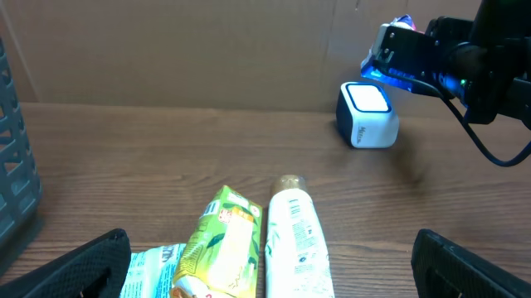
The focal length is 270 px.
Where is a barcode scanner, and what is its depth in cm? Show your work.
Pixel: (367, 115)
Edge pixels: (336, 115), (397, 115)
Size in the image = 397 - 336 = 61 px
True size ≈ 11.1 cm
Distance = focal length * true size / size in the image = 270 * 11.1 / 61 = 49.1 cm
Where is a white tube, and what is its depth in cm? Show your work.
Pixel: (292, 240)
Edge pixels: (267, 237), (323, 235)
Size in the image = sqrt((323 - 267)^2 + (237 - 235)^2) = 56 px
True size ≈ 5.7 cm
Distance = focal length * true size / size in the image = 270 * 5.7 / 56 = 27.5 cm
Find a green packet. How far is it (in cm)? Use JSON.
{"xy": [224, 243], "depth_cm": 24.2}
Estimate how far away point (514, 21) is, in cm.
24.8
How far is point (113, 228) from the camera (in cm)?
30.6
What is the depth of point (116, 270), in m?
0.09
